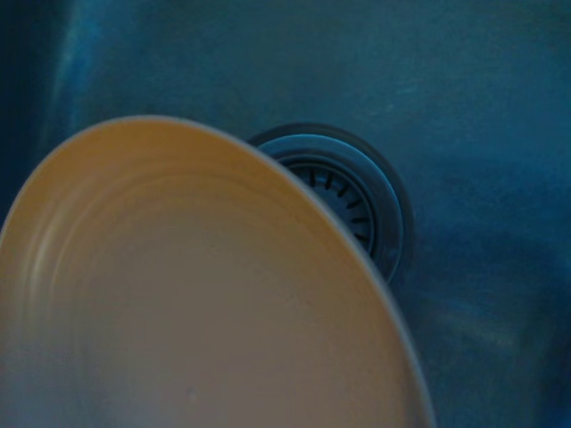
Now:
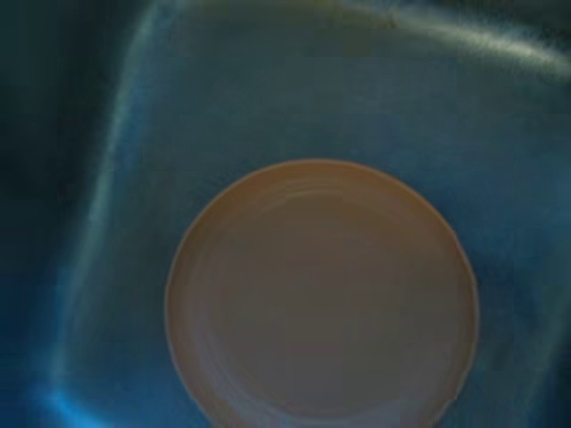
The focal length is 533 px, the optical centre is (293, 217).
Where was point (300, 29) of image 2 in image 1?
out of view
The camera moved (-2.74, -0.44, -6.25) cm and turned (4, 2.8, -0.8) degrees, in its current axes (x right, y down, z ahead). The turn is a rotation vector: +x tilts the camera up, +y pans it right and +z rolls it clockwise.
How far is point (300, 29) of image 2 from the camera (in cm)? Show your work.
Same point in image 1: out of view, so can't triangulate
Depth ≈ 33.6 cm
